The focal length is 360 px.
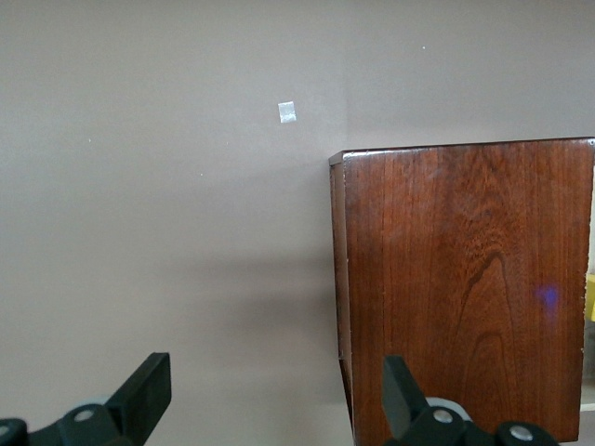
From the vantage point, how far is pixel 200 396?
2.051 ft

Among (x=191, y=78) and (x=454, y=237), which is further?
(x=191, y=78)

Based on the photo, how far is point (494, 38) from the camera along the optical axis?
0.54m

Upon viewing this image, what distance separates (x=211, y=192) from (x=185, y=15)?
268mm

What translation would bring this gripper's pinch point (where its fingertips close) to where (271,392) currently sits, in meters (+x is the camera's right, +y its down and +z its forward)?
(-0.039, 0.226, 0.459)

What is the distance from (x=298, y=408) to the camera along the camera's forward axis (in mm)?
628

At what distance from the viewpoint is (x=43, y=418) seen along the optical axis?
0.63 m

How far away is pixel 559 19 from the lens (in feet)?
1.77

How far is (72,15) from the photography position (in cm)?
53.7

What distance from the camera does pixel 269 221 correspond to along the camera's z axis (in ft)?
1.91

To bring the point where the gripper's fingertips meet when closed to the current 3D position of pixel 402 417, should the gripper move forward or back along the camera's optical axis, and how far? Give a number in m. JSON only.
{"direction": "back", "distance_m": 0.045}

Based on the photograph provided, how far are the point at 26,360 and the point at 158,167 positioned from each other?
0.41 metres

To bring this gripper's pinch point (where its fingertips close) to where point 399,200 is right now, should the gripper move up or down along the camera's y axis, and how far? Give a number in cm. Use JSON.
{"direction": "up", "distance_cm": 8.9}

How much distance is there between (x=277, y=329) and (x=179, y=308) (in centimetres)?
16.7

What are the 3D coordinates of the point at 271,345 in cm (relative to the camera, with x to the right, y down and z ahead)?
(-5.0, 20.1, 61.1)

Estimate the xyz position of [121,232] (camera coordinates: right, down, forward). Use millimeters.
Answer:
(-292, 9, 584)

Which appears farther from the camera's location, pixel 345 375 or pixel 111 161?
pixel 111 161

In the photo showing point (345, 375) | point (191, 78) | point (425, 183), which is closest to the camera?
point (425, 183)

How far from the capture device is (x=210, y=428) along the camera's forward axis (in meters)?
0.64

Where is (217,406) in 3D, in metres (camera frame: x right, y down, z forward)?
(-0.146, 0.315, 0.628)

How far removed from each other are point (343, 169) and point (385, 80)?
0.27m

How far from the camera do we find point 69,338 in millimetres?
610

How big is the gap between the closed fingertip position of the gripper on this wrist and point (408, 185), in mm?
255

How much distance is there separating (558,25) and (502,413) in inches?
21.91

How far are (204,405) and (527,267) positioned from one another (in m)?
0.55

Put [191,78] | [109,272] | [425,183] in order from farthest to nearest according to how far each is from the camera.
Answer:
1. [109,272]
2. [191,78]
3. [425,183]
